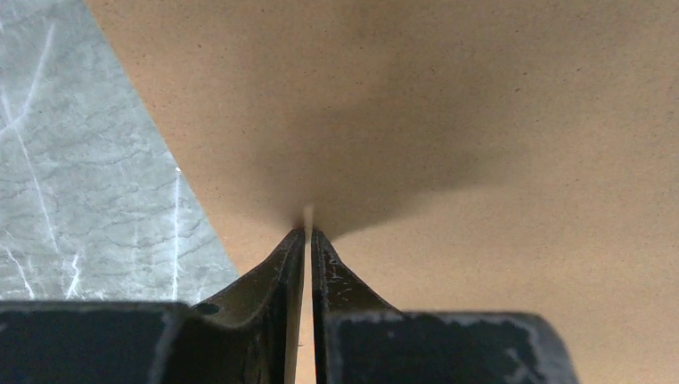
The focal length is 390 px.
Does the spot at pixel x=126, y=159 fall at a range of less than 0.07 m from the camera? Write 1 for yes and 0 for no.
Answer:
0
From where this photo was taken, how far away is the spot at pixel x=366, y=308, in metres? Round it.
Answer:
0.08 m or so.
